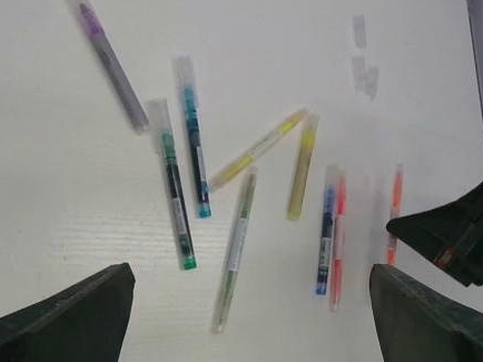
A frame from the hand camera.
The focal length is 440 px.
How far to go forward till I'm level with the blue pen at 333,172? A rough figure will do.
10 in from the fingertips.

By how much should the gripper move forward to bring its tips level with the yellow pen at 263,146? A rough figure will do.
Something like 9 in.

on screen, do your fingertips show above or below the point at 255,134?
The fingertips appear below the point at 255,134 in the image.

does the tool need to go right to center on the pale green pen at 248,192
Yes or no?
no

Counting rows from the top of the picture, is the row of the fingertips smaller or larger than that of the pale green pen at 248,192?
The row number is larger for the fingertips.

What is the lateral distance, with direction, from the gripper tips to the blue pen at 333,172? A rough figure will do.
From here, 3 in to the right.

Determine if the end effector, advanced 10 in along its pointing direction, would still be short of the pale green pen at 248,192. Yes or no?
no

